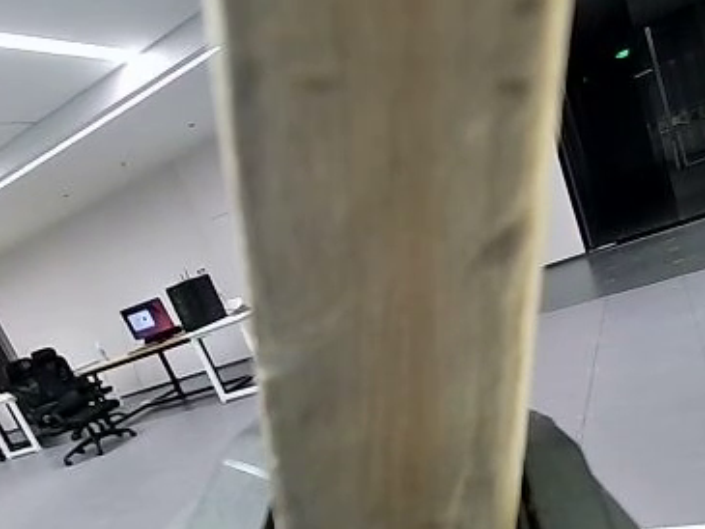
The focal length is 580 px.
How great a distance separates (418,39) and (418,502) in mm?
40

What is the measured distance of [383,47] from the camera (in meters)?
0.046

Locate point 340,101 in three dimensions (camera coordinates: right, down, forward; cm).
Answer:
(-0.1, -1.2, 4.8)

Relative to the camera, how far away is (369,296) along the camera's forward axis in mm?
51

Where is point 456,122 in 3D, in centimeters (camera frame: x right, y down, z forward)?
(0.8, -1.1, 4.7)

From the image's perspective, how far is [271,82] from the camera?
0.048 m

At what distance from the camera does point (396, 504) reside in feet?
0.175

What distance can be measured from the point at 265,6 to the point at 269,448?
3.6cm

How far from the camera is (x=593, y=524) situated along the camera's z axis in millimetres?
56

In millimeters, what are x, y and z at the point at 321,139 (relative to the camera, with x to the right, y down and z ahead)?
(-2, -9, 48)

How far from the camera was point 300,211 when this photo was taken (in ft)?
0.163

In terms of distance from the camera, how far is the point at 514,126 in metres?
0.047

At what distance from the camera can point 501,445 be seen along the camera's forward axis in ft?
0.172

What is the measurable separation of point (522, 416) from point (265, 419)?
0.025 meters

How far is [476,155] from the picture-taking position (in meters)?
0.048

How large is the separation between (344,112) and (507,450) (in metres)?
0.033

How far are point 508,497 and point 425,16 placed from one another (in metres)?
0.042
